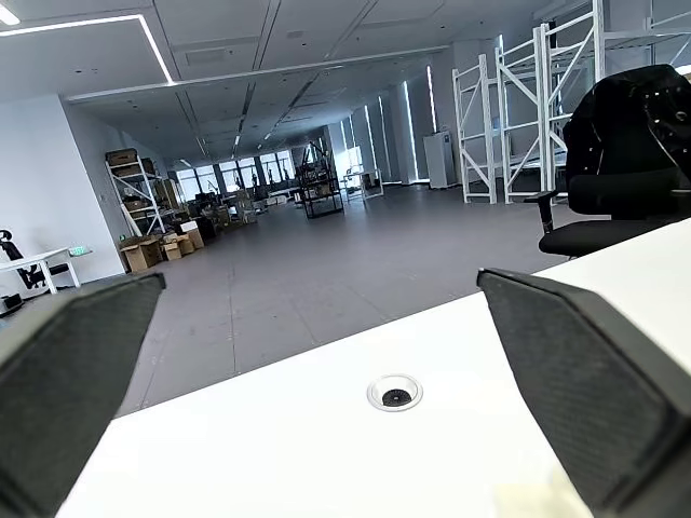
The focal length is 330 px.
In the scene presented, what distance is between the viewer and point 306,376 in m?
0.426

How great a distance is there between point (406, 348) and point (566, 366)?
388 mm

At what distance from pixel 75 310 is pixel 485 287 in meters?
0.099

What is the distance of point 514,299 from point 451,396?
0.301 m

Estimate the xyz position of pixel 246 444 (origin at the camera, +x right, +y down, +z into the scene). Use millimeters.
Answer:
(-99, 178, 338)

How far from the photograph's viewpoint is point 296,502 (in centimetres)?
27.0

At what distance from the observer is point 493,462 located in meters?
0.266

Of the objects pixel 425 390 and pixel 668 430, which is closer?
pixel 668 430

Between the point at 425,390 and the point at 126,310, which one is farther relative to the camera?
the point at 425,390

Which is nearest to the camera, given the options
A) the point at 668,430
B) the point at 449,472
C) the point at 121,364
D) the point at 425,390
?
the point at 668,430

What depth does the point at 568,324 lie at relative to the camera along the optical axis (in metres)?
0.062

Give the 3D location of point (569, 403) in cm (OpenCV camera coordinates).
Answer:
(4.4, 2.5, 6.3)

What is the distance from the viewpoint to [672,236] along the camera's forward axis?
61.6 centimetres

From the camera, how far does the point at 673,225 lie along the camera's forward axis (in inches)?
26.28

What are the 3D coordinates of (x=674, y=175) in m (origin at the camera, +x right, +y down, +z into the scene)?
(1.435, -0.420, 1.399)

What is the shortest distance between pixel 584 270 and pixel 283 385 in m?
0.532

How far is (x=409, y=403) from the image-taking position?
346 millimetres

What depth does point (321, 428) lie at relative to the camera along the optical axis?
1.114 feet

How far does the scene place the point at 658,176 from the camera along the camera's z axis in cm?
143.4

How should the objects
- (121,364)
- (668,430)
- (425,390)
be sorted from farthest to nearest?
(425,390)
(121,364)
(668,430)

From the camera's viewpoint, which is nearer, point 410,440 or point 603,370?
point 603,370

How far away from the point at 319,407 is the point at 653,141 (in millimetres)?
1992

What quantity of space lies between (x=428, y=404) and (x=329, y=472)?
0.119 metres
